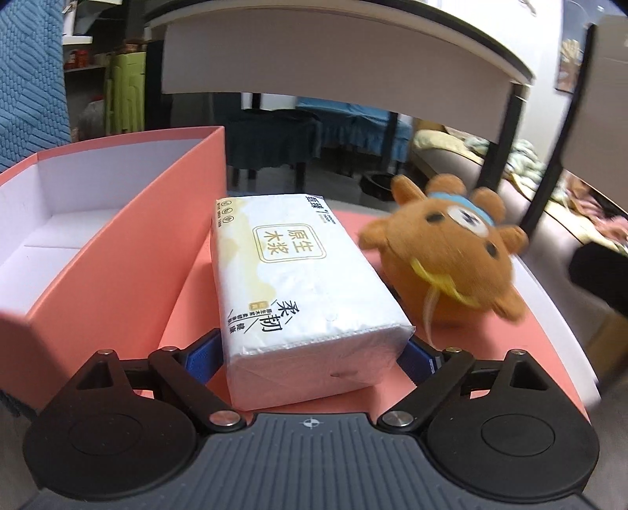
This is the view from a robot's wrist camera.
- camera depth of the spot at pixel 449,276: 17.1 cm
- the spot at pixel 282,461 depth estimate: 4.8 cm
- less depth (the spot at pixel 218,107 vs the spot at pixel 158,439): The spot at pixel 158,439
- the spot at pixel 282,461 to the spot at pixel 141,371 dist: 6.4 cm
